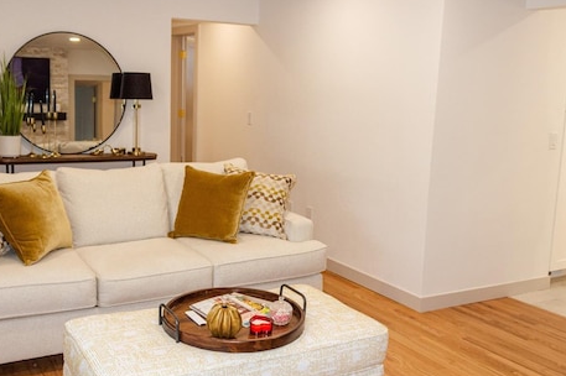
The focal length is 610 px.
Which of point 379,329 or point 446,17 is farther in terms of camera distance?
point 446,17

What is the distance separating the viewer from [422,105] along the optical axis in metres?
4.02

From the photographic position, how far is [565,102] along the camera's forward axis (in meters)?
4.53

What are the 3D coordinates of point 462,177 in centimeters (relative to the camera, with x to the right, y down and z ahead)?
(121, -7, 415)

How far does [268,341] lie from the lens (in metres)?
2.24

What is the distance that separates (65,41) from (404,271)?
10.6 feet

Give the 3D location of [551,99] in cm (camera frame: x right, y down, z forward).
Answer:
(194, -64, 446)

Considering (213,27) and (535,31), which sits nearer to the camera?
(535,31)

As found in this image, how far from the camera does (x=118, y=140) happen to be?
524 centimetres

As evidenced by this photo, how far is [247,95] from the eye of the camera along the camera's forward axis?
603 centimetres

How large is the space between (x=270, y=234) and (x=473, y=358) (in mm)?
1376

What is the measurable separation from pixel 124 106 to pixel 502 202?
316cm

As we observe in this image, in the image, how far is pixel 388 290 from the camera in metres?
4.39

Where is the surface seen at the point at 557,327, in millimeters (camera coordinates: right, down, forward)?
(1770, 897, 3994)

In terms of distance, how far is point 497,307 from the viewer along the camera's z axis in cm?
432

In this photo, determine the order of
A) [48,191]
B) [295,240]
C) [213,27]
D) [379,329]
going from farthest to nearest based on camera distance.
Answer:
[213,27]
[295,240]
[48,191]
[379,329]

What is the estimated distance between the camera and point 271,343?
225 centimetres

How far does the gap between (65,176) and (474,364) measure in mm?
2566

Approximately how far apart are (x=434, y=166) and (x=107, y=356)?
2.58m

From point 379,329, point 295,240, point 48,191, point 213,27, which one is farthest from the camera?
point 213,27

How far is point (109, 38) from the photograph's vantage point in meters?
5.07

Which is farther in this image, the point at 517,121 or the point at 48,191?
the point at 517,121

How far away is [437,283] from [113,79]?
3054 millimetres
